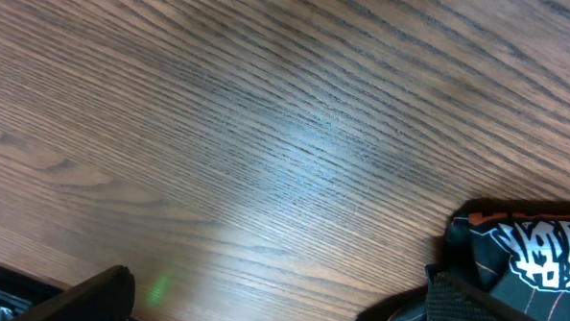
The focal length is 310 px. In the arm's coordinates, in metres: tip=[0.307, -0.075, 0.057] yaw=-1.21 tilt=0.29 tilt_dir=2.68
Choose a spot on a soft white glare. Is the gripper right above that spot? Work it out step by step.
Soft white glare: at (301, 144)
Spot straight below the gripper: (312, 162)
Offset right in the picture ≈ -0.005 m
Offset up in the picture ≈ 0.009 m
Picture right, in the arm's axes = (cos(yaw), sin(yaw)) = (cos(-1.21), sin(-1.21)) = (0.353, -0.936)
Picture up, in the arm's axes = (-sin(yaw), cos(yaw)) = (0.936, 0.353)
Move = offset right × picture right + offset up × picture up = -0.005 × (0.353, -0.936) + 0.009 × (0.936, 0.353) = (0.007, 0.008) m
Goal = tip + move = (0.307, -0.075) + (0.007, 0.008) = (0.314, -0.067) m
Distance to move = √(0.007² + 0.008²) = 0.011 m
Lined up (within 0.02 m)? 0.011 < 0.02, so yes
